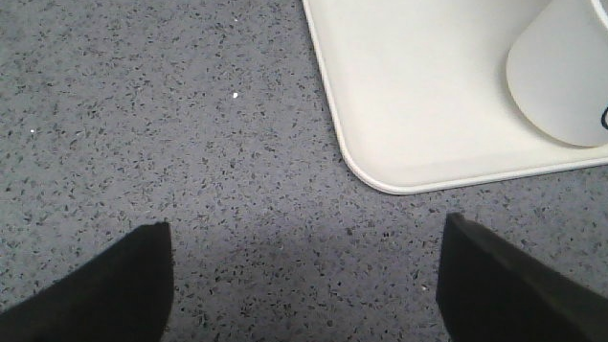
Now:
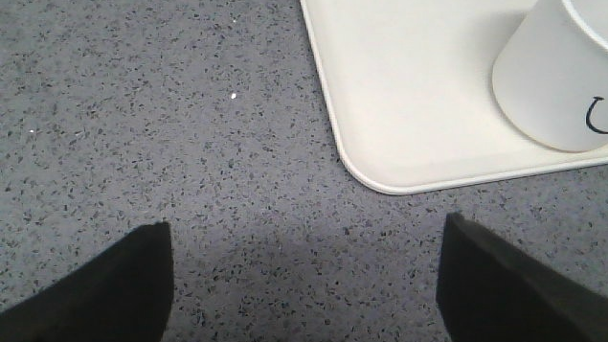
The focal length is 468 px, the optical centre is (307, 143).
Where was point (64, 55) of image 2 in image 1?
[65, 54]
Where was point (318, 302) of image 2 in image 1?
[320, 303]
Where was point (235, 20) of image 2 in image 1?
[236, 19]
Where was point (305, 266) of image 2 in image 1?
[308, 267]
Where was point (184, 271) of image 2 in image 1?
[185, 272]
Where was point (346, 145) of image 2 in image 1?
[348, 145]
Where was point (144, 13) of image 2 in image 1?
[145, 12]
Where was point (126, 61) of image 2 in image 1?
[127, 61]
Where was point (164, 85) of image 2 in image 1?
[165, 85]
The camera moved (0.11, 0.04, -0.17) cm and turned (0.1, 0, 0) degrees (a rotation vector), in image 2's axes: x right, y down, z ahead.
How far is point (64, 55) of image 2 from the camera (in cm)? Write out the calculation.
Match in image 1: (65, 54)
Lens distortion: small
Without the rotation = (65, 54) rotated by (-0.1, 0, 0) degrees = (65, 55)
Shift in x = 65 - 64 = 1 px, too small to triangulate
Estimated depth ≈ 28.9 cm
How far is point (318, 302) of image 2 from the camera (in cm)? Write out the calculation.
Match in image 1: (320, 303)
Lens distortion: small
Without the rotation = (320, 303) rotated by (-0.1, 0, 0) degrees = (320, 304)
Shift in x = 320 - 318 = 2 px, too small to triangulate
Estimated depth ≈ 23.8 cm
